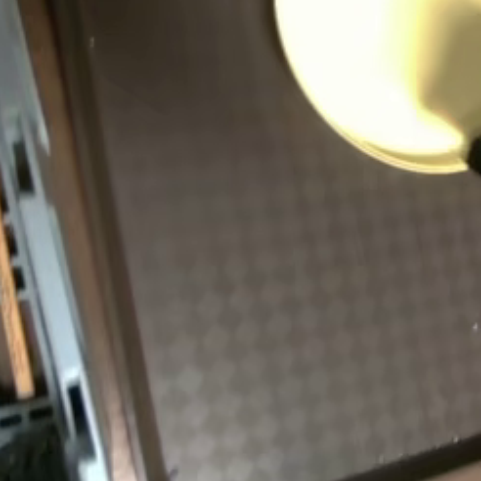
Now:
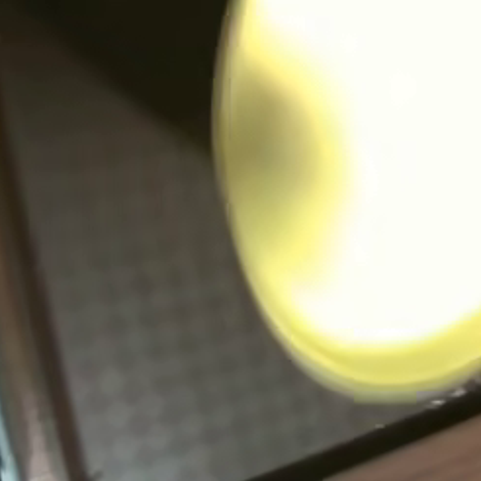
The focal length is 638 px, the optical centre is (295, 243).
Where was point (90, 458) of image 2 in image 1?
[167, 455]
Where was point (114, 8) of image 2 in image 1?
[205, 16]
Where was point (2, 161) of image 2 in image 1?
[96, 162]
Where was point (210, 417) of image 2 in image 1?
[284, 421]
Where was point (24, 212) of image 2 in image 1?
[114, 212]
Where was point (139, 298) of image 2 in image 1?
[220, 299]
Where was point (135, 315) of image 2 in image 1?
[216, 317]
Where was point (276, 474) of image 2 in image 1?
out of view
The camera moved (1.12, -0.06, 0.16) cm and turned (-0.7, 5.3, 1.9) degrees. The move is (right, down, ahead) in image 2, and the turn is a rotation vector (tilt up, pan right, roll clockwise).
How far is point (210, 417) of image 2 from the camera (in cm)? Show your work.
In image 1: (284, 421)
Lens distortion: small
Corrected for the turn = (284, 421) rotated by (0.7, -5.3, -1.9) degrees = (231, 415)
Parallax in x = 231 - 210 = 21 px
Pixels from centre = 231 - 295 = -64 px
Depth = (focal length · move right - pixels from centre · move ahead) / parallax = (638 · 1.12 - (-64) · 0.16) / 21 = (714.56 - (-10.24)) / 21 = 724.8 / 21 = 34.5 cm
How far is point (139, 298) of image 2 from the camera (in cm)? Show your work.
In image 1: (220, 299)
Lens distortion: small
Corrected for the turn = (220, 299) rotated by (0.7, -5.3, -1.9) degrees = (161, 295)
Parallax in x = 161 - 139 = 22 px
Pixels from centre = 161 - 295 = -134 px
Depth = (focal length · move right - pixels from centre · move ahead) / parallax = (638 · 1.12 - (-134) · 0.16) / 22 = (714.56 - (-21.44)) / 22 = 736 / 22 = 33.5 cm
